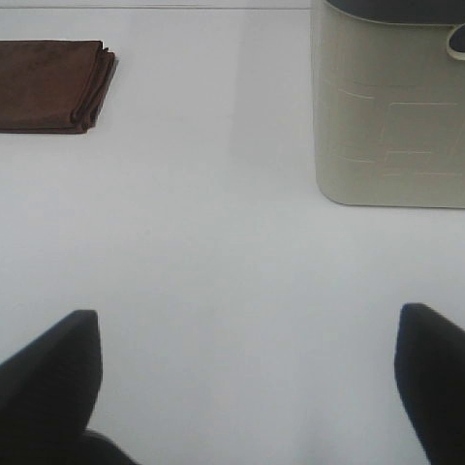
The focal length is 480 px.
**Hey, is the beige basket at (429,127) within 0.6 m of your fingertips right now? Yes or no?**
yes

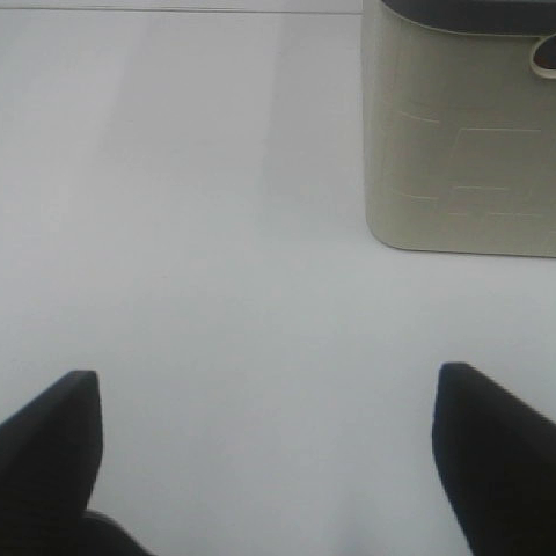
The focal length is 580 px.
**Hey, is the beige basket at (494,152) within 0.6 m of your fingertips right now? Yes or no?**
yes

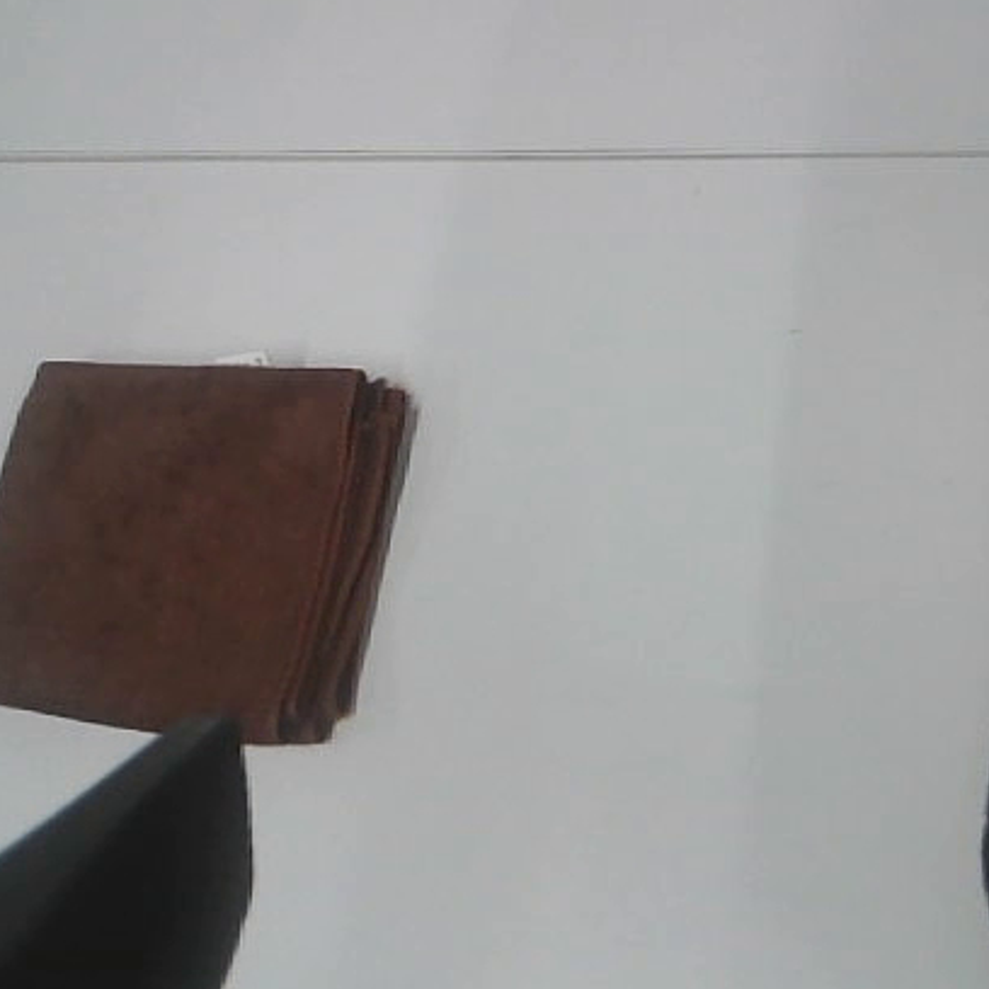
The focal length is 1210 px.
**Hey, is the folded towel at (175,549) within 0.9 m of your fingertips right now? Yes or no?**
yes

